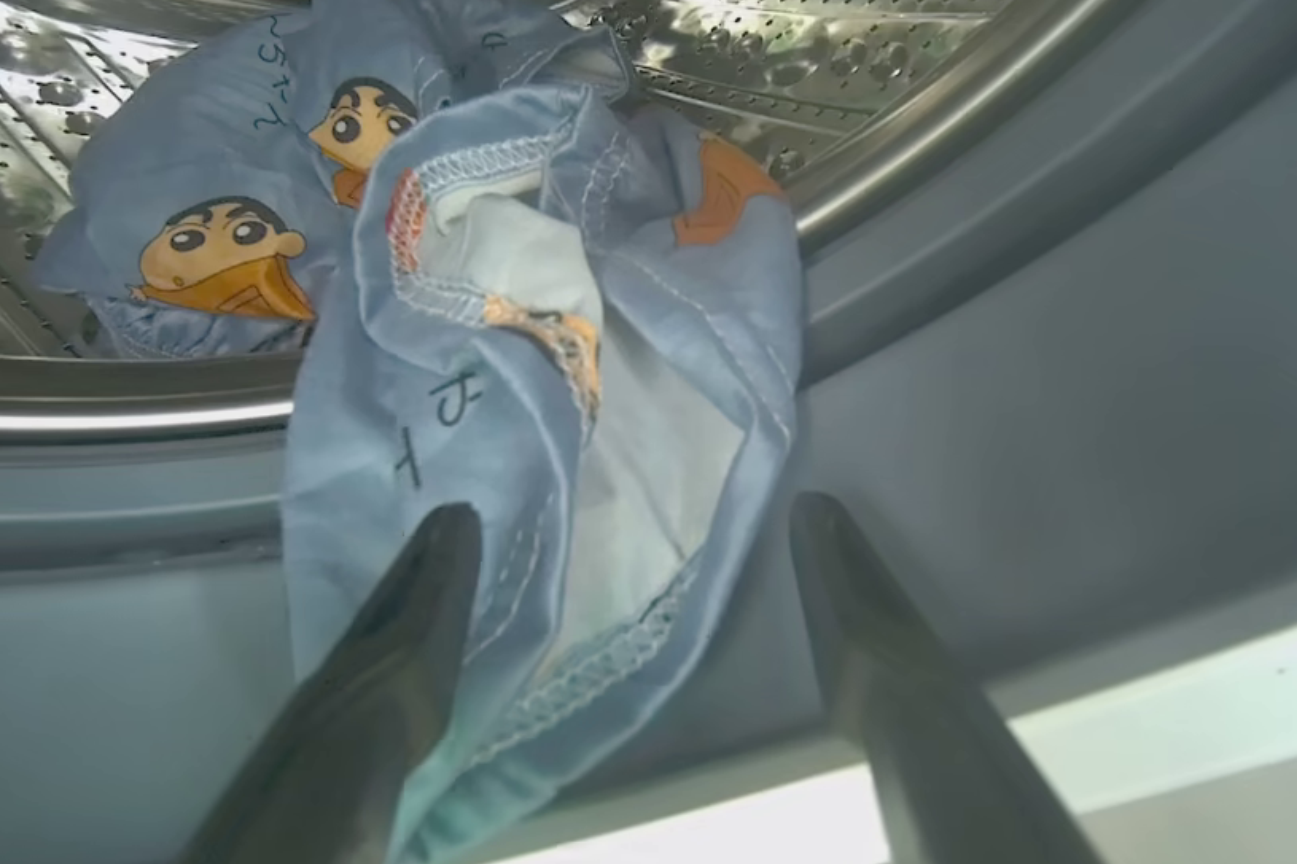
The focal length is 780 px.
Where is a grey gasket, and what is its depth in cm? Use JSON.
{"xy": [1232, 303], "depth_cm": 8.6}
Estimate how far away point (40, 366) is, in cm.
15.1
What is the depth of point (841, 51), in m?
0.288
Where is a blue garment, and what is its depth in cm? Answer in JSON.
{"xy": [532, 349], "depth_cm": 10.9}
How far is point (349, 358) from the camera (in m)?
0.130
